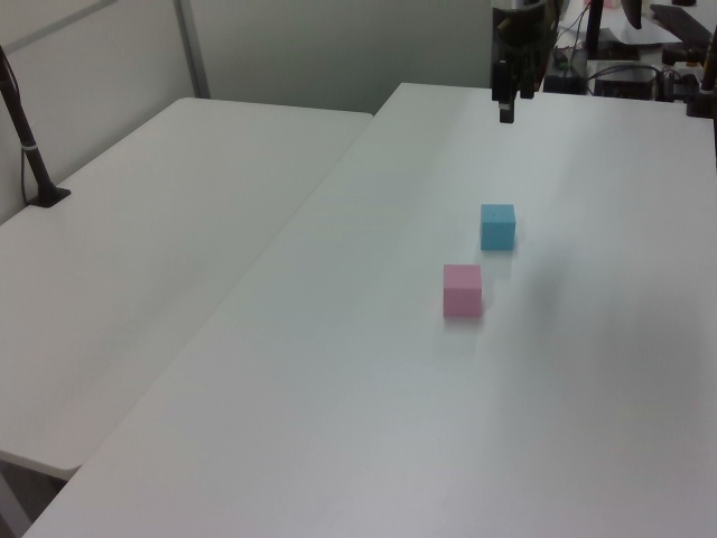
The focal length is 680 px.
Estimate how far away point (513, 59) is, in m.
1.011
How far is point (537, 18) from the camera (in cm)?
98.2
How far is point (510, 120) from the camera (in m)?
1.059
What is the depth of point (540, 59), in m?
1.099
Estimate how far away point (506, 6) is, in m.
0.966
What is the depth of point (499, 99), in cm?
102.2
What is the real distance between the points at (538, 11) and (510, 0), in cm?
5.3
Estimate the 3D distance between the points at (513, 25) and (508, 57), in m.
0.049
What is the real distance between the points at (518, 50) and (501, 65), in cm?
4.2
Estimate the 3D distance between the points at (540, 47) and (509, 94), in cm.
13.4
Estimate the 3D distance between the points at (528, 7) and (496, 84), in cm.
11.3
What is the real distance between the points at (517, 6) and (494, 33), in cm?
6.4
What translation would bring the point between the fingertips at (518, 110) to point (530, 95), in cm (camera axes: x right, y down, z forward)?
2.5, -2.9, 2.2
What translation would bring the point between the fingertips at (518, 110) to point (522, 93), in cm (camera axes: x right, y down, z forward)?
1.4, -3.4, 2.7
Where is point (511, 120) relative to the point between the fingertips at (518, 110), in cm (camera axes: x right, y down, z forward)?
-1.9, 2.5, -3.9
